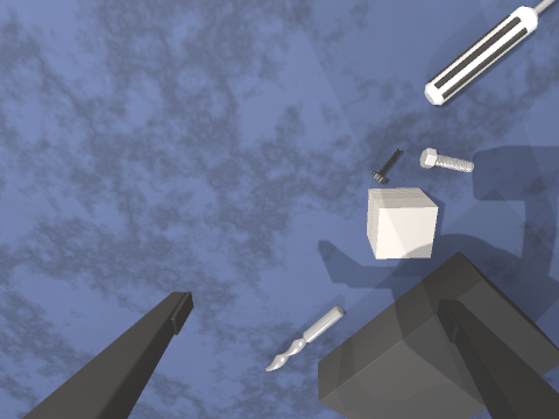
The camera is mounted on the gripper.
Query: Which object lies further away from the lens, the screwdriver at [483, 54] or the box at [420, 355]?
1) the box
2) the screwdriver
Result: 1
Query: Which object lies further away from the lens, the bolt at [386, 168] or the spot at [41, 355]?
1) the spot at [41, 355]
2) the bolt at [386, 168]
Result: 1
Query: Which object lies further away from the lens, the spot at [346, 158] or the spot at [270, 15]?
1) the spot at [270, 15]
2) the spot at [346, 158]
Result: 2
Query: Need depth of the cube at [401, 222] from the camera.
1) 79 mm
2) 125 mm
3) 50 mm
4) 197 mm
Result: 4
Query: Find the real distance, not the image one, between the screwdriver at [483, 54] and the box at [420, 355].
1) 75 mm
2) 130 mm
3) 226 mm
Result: 3
